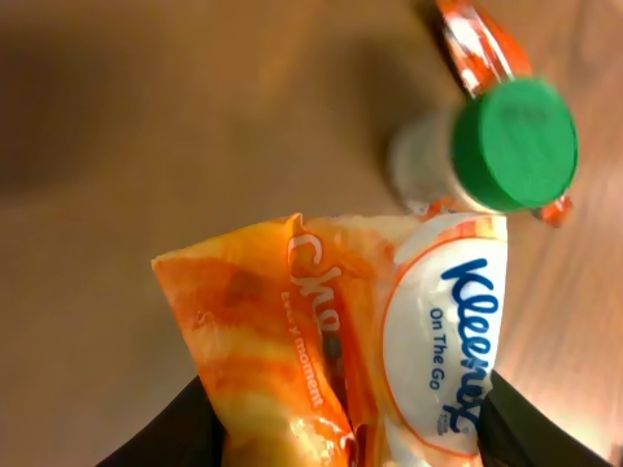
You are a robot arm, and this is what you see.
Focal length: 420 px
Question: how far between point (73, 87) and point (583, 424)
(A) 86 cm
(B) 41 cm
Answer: B

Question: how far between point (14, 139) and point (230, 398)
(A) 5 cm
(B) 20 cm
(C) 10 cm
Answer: B

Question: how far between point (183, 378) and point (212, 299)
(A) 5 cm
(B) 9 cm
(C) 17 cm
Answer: C

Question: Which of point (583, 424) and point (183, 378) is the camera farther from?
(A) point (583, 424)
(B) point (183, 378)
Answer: A

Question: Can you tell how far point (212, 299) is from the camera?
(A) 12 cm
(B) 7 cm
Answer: B

